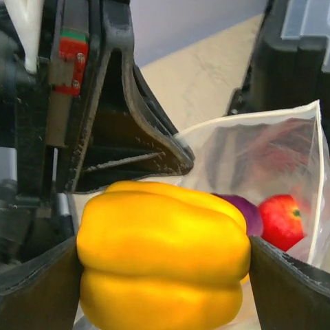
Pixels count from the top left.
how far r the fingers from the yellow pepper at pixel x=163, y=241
3.8 cm.
